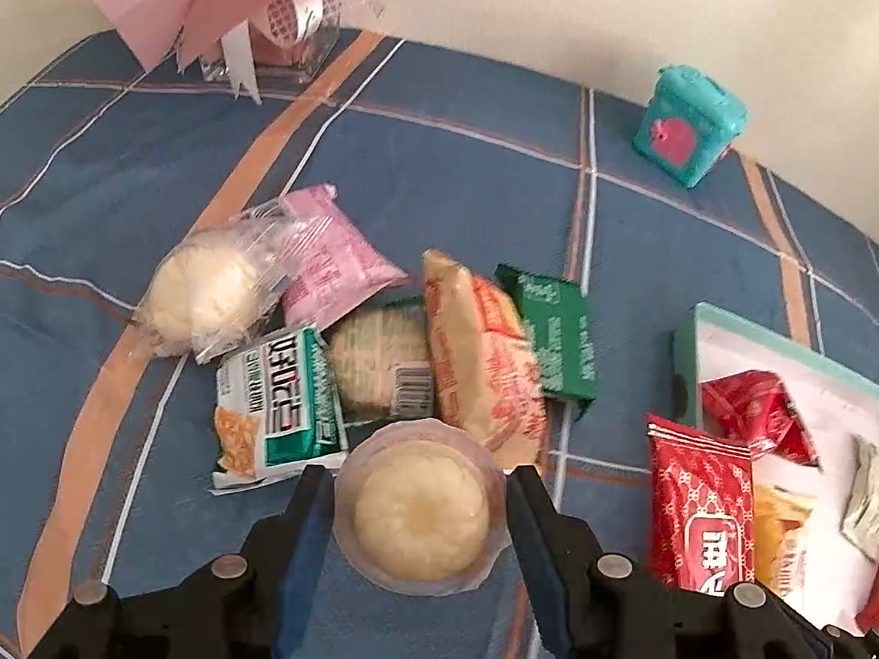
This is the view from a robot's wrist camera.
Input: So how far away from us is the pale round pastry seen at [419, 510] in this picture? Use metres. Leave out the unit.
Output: 0.094
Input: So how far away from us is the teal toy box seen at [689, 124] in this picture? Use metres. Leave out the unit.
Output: 0.311
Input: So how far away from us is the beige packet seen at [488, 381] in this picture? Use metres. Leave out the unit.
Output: 0.188
